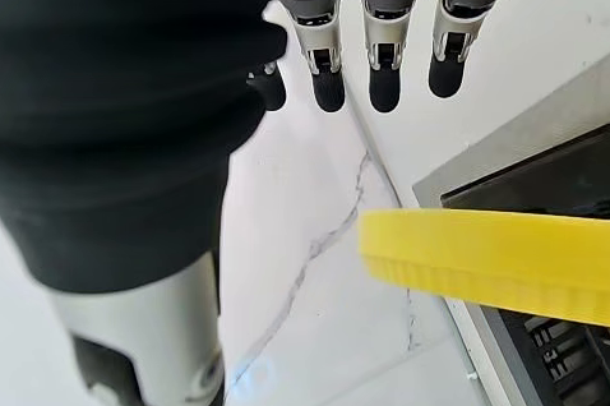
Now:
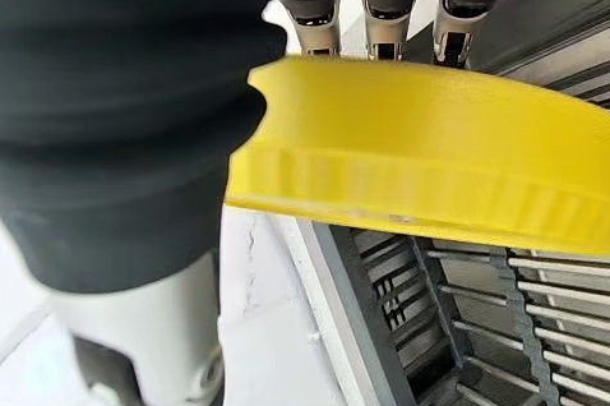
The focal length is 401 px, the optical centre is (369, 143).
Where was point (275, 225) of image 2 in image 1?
hidden
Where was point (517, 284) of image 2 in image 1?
out of view
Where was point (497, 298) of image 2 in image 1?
out of view
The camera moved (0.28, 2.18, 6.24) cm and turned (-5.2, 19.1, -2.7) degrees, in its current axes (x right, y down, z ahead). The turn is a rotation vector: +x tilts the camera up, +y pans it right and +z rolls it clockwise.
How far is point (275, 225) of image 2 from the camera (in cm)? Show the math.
In image 1: hidden, so can't triangulate
Depth ≈ 45.1 cm
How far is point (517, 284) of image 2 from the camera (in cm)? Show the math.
In image 1: out of view, so can't triangulate
Depth ≈ 29.9 cm
